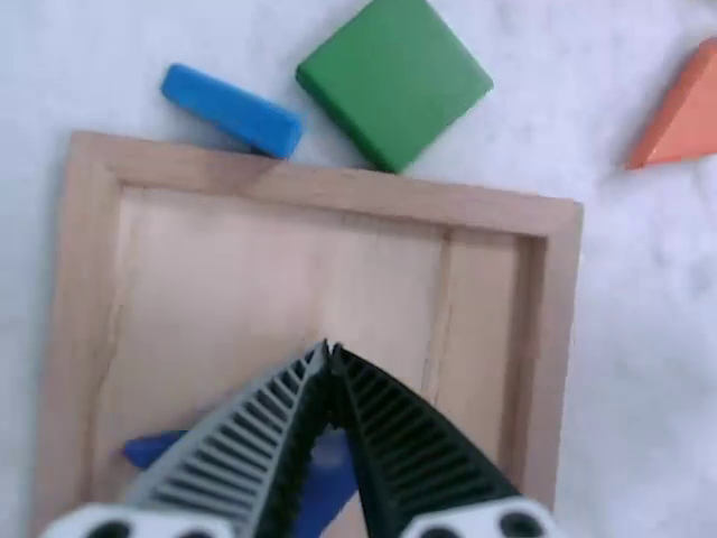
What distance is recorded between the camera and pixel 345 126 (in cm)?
12.4

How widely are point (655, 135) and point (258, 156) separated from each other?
0.351 feet

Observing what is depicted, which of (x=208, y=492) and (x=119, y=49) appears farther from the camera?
(x=119, y=49)

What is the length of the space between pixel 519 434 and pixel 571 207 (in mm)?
62

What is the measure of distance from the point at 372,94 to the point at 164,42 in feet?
0.168

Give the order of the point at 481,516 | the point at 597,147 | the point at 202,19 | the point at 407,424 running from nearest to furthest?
1. the point at 481,516
2. the point at 407,424
3. the point at 202,19
4. the point at 597,147

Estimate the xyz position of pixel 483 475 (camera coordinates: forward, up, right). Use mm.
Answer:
(86, -35, 21)

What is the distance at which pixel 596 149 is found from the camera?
143 millimetres

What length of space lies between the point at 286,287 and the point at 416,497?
0.060m

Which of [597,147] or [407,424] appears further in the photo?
[597,147]

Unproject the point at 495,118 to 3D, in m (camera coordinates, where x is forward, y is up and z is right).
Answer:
(0.138, 0.041, 0.037)

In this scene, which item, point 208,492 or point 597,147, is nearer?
point 208,492

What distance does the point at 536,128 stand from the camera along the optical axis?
0.140 meters

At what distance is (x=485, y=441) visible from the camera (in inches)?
5.28

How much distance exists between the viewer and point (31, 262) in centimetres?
11.5

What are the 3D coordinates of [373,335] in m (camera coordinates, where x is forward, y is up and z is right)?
(0.129, -0.017, 0.004)

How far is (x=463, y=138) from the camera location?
136mm

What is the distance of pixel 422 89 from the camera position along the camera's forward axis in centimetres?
12.5

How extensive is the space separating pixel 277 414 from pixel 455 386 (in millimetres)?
51

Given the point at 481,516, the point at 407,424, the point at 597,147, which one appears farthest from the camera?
the point at 597,147

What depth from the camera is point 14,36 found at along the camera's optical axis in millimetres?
115

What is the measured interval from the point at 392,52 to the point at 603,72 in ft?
0.212

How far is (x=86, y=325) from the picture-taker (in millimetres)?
112
